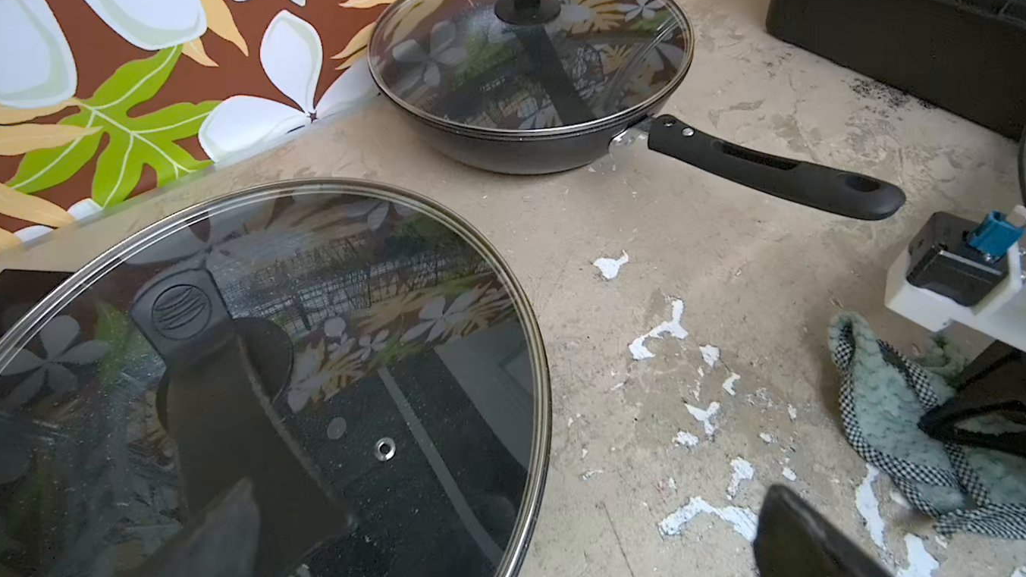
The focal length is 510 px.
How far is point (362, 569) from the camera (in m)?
0.215
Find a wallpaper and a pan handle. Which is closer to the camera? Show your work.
Wallpaper: pixel (74, 20), depth: about 42.6 cm
Pan handle: pixel (838, 191), depth: about 29.2 cm
Depths: 29.2 < 42.6
Answer: pan handle
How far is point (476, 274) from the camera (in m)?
0.307
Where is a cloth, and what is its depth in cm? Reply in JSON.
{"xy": [984, 491], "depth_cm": 28.6}
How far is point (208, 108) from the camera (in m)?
0.526
